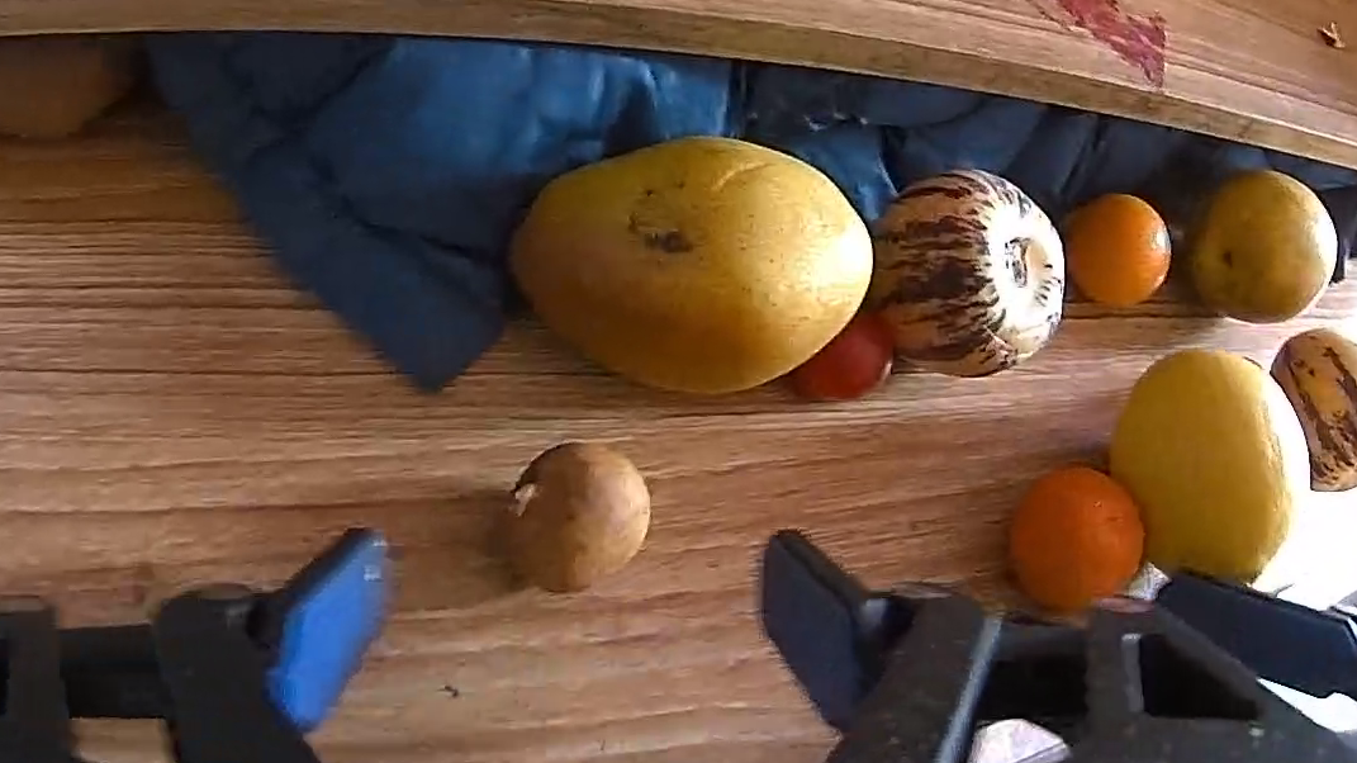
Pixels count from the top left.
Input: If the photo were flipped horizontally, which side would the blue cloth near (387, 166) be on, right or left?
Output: right
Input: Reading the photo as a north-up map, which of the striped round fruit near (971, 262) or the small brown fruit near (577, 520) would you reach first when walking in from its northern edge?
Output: the striped round fruit
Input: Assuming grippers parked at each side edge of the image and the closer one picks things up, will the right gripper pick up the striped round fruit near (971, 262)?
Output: yes
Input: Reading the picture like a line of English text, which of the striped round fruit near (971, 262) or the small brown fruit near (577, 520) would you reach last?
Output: the striped round fruit
